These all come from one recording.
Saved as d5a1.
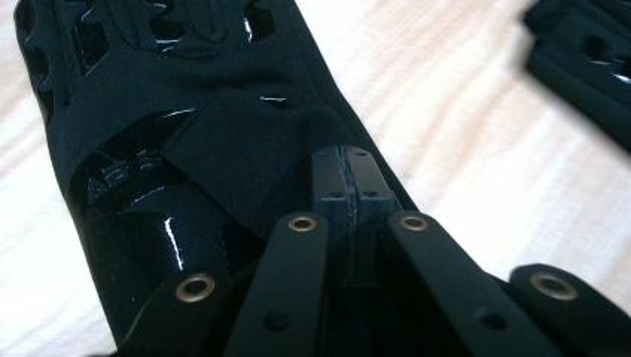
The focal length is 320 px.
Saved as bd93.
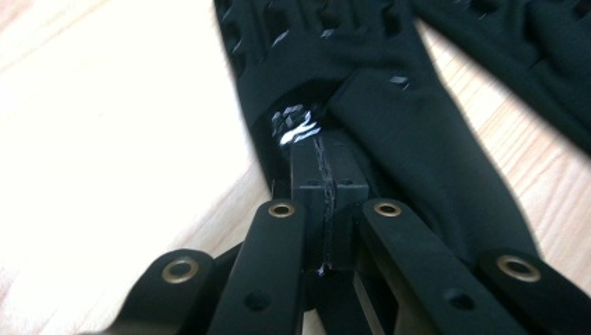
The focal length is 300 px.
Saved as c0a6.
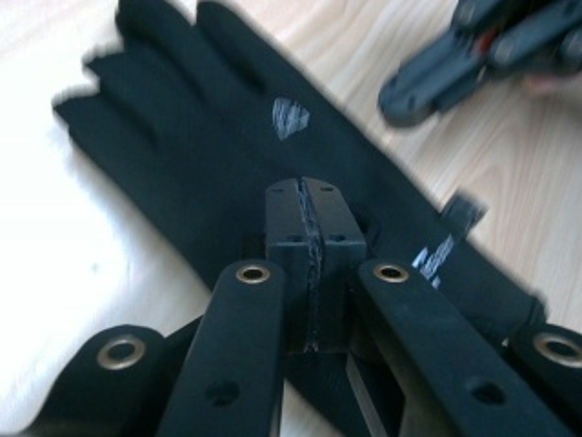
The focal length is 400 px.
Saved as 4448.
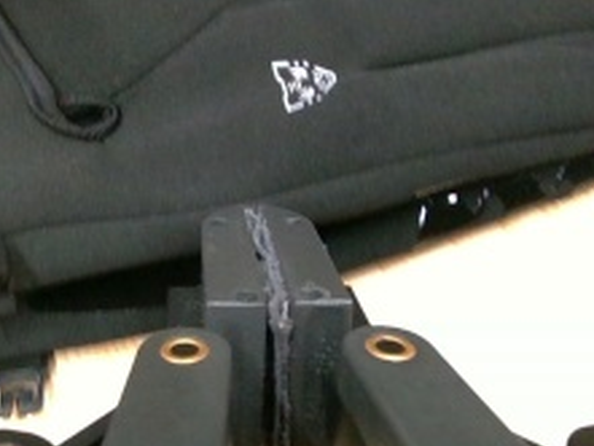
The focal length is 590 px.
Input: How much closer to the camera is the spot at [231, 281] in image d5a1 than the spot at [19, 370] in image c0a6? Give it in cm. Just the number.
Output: 5.6
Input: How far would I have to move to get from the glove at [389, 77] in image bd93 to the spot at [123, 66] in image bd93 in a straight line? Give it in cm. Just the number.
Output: 12.2
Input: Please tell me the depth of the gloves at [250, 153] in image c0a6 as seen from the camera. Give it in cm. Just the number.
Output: 16.5
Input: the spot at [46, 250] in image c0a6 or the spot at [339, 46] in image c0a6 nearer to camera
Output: spot at [46, 250] in image c0a6
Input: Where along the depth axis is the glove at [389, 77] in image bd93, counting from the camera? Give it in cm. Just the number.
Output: 13.7
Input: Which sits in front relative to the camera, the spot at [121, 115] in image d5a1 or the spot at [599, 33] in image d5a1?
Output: spot at [121, 115] in image d5a1
